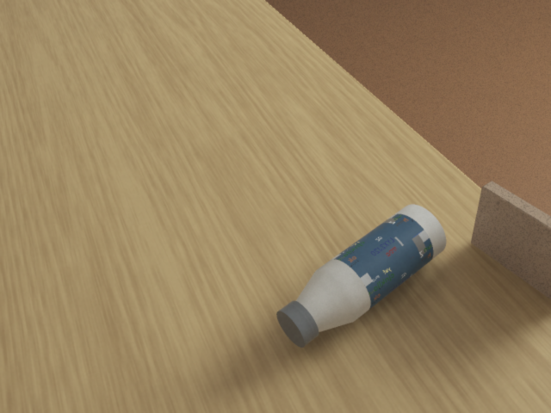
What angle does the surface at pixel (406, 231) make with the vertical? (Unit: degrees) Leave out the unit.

76

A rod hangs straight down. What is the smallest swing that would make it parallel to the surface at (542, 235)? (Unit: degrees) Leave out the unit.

0

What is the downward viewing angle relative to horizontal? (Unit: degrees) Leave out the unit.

43

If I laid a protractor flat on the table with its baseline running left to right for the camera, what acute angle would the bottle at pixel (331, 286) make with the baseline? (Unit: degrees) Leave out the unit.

39

